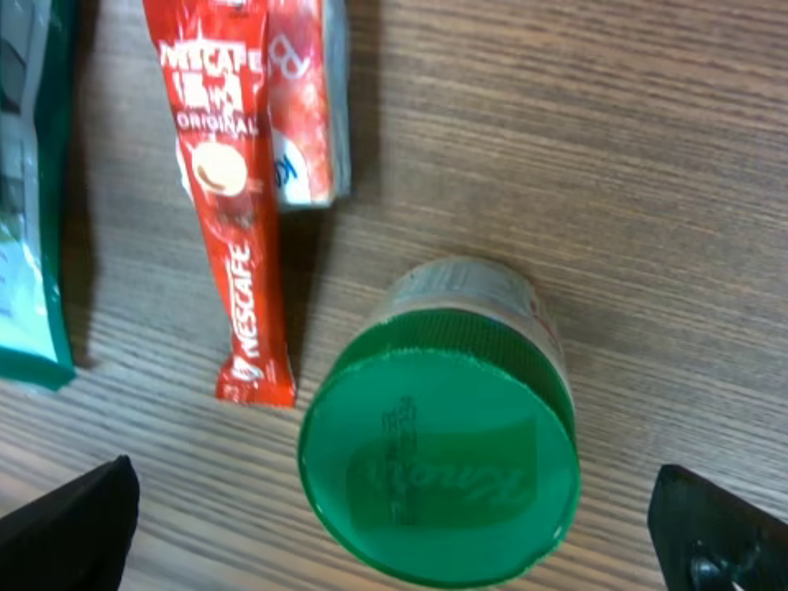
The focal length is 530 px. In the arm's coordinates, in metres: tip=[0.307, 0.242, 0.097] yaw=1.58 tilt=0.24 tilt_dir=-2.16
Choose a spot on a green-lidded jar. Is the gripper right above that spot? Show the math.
Green-lidded jar: pixel (440, 475)
Spot straight below the gripper: (415, 420)
Offset right in the image ~ 0.007 m
Offset up in the image ~ -0.013 m
Image right, in the arm's axes = (cos(yaw), sin(yaw)) = (cos(1.58), sin(1.58)) = (-0.009, 1.000)
Image up, in the arm's axes = (-sin(yaw), cos(yaw)) = (-1.000, -0.009)
Move = offset right * image right + offset up * image up = 0.007 * (-0.009, 1.000) + (-0.013) * (-1.000, -0.009) = (0.013, 0.007) m
Goal = tip + move = (0.307, 0.242) + (0.013, 0.007) = (0.320, 0.249) m
Length of the move = sqrt(0.013**2 + 0.007**2) = 0.015 m
Lined up (within 0.02 m)? 0.015 < 0.02, so yes
